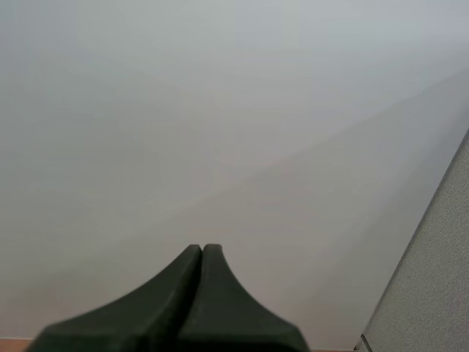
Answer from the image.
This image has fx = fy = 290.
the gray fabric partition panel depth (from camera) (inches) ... 19
